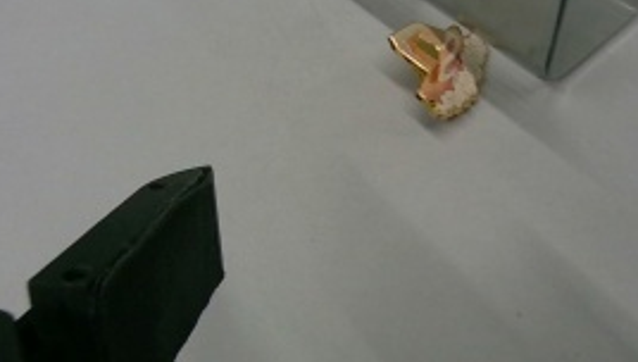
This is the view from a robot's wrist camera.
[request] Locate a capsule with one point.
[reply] Capsule not visible.
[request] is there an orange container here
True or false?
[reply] False.
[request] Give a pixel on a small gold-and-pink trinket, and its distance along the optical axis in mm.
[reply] (439,70), 151 mm
